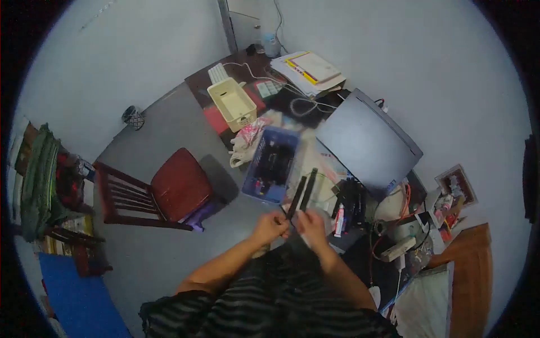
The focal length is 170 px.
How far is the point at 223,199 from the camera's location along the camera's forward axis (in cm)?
150.7

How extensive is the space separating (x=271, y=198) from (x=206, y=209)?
888 mm

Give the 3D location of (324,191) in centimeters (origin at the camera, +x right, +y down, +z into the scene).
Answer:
(18.5, 4.5, 59.6)

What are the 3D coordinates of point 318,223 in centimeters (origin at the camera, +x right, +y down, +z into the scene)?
(11.8, 11.5, 42.7)

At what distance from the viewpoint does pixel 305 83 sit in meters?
0.689

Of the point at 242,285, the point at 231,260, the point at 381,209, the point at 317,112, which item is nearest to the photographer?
the point at 242,285

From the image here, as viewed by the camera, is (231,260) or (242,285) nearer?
(242,285)

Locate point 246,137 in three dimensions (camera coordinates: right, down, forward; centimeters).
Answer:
(-10.0, -15.6, 64.5)

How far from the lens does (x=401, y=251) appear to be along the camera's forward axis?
457 mm

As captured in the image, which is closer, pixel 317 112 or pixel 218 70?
pixel 317 112

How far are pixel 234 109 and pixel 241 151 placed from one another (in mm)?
236

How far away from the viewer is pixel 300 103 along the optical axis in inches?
27.61

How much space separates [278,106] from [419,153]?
2.073 feet

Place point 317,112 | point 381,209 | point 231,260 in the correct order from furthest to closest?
point 317,112 → point 381,209 → point 231,260

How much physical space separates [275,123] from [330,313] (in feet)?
2.120

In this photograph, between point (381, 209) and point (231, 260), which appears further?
point (381, 209)

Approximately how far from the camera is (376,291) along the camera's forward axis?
43.8 cm

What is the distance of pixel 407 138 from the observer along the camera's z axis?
46.6 centimetres

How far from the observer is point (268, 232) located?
0.398 m

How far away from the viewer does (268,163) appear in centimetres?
60.7

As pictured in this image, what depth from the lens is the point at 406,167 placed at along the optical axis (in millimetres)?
483

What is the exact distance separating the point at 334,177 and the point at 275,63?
0.627 metres

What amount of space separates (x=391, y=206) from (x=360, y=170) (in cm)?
19.5
